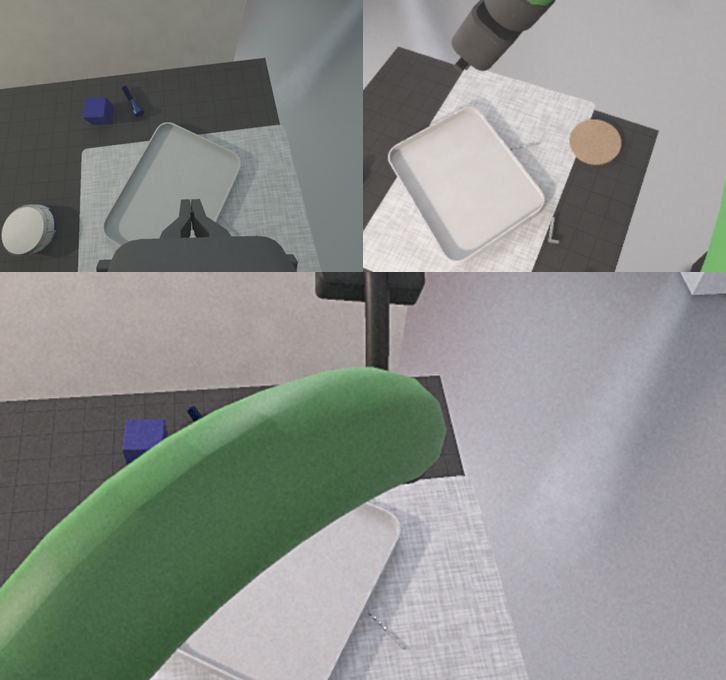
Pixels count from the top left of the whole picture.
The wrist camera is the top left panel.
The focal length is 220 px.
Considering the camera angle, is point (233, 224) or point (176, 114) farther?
point (176, 114)

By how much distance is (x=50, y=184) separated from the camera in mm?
450

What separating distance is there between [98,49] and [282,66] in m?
0.893

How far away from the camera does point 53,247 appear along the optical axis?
41.5 centimetres

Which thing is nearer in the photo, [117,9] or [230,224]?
[230,224]

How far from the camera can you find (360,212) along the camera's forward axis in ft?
3.037

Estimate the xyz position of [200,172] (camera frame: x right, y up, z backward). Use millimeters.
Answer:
(37, -69, -425)

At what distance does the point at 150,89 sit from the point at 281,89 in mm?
851

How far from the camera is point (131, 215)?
1.357ft

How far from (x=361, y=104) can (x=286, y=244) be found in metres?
1.012

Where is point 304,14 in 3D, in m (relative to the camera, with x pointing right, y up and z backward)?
(0.676, 0.670, -1.233)

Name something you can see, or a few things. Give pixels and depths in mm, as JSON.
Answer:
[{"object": "tray", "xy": [169, 181], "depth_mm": 426}, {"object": "bolt", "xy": [132, 102], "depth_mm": 468}, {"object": "cube", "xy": [98, 111], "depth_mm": 441}, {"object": "can", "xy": [29, 229], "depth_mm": 393}]

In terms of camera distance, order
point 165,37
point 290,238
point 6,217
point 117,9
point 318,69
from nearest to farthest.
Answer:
point 290,238 → point 6,217 → point 117,9 → point 165,37 → point 318,69

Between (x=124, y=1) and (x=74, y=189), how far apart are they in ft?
1.623

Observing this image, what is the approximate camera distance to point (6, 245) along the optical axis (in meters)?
0.389

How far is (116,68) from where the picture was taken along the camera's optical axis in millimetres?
879

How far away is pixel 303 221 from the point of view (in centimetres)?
38.8

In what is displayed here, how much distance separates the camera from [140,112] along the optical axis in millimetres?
462
